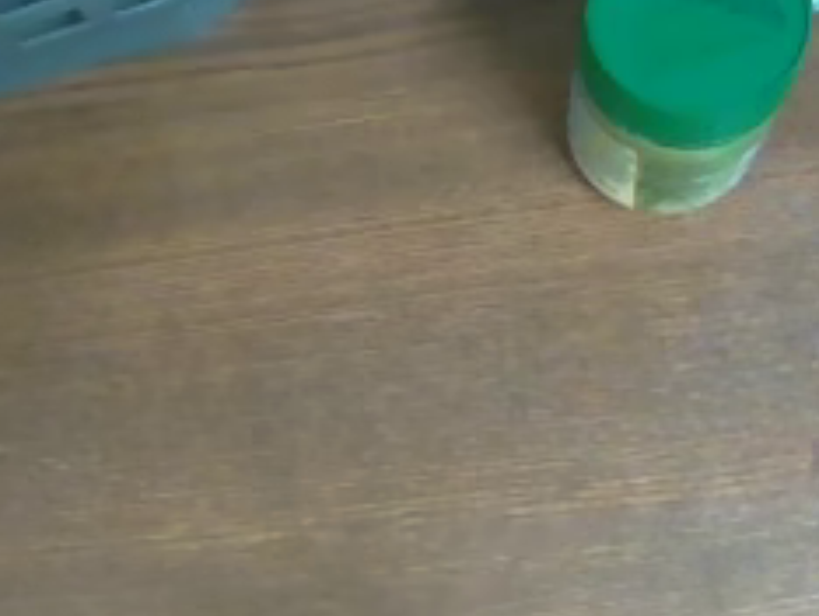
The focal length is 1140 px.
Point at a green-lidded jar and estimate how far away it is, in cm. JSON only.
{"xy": [694, 22], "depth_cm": 33.7}
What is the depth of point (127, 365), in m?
0.415
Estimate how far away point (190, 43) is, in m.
0.451
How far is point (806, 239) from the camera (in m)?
0.399
